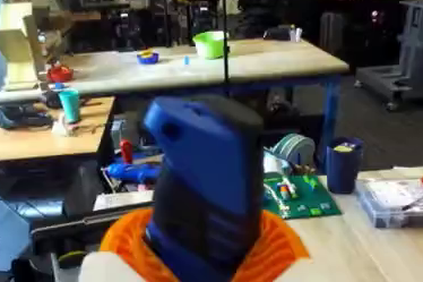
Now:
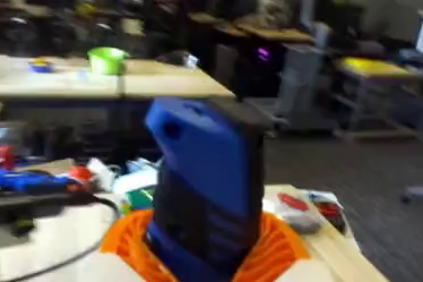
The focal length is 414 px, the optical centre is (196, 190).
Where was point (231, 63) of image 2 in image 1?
[340, 32]
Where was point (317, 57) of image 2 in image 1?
out of view
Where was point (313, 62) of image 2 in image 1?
out of view
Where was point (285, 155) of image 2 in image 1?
[408, 127]
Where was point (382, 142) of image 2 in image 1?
out of view
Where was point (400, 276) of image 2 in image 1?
out of view
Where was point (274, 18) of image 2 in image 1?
out of view
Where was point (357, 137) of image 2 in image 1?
out of view
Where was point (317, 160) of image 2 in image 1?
out of view
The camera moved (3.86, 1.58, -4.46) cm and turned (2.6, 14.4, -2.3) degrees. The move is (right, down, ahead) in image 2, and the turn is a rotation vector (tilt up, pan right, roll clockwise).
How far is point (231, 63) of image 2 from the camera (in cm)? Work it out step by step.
Same point in image 1: (340, 32)
Lens distortion: small
Without the rotation = (340, 32) rotated by (-2.6, -14.4, 2.3) degrees = (235, 64)
Shift in x = 235 - 231 = 4 px, too small to triangulate
Depth ≈ 465.2 cm
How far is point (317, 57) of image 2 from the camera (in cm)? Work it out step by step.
Same point in image 1: out of view, so can't triangulate
Depth ≈ 415.6 cm
